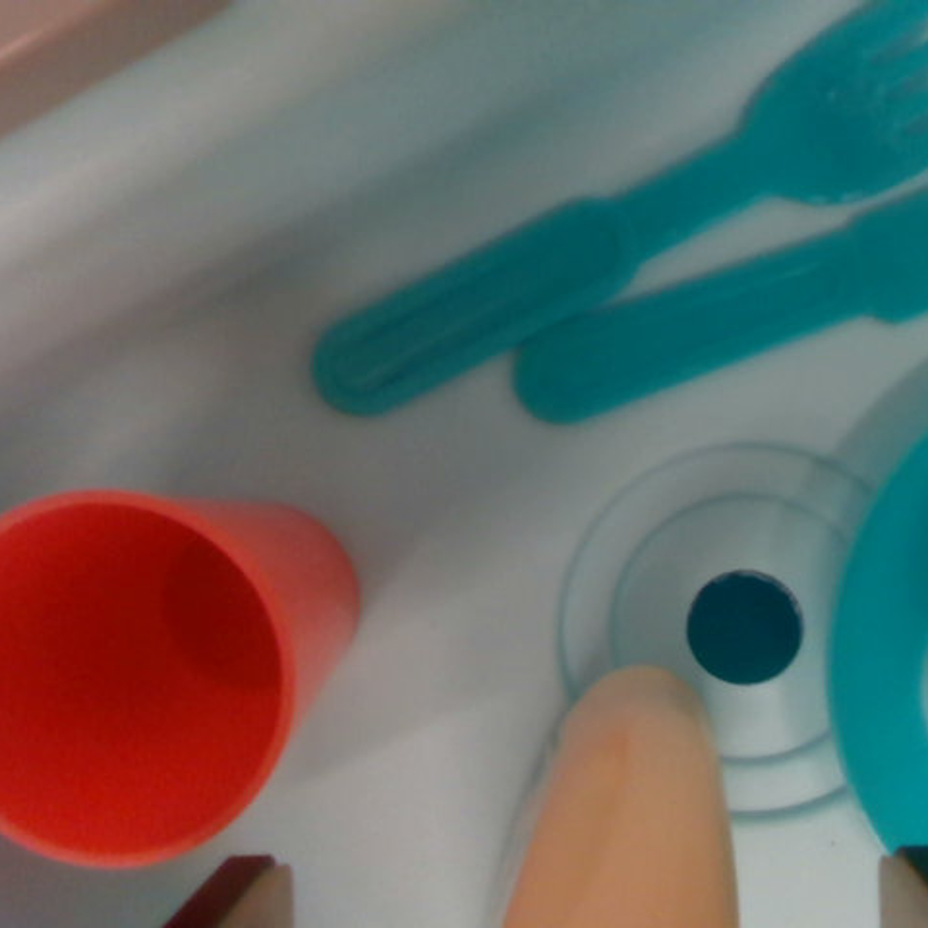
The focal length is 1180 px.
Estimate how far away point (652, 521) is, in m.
0.18
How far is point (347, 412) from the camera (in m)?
0.18
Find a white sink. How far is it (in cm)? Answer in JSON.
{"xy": [449, 580], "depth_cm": 18.1}
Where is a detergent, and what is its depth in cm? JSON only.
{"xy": [623, 803], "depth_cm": 13.5}
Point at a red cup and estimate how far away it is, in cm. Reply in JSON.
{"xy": [130, 679], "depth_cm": 16.4}
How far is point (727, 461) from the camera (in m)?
0.18
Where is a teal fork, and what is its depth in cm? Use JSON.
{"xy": [644, 203], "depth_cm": 17.6}
